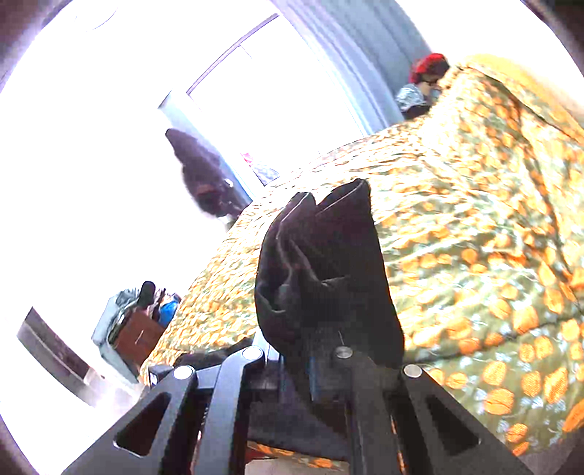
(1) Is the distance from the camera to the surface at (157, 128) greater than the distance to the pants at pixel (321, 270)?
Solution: Yes.
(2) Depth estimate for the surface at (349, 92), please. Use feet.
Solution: 5.8 feet.
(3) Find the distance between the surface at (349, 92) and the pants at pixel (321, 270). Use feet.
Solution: 7.6 feet.
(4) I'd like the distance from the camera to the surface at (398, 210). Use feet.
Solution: 2.1 feet.
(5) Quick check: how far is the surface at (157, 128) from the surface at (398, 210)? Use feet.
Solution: 10.5 feet.
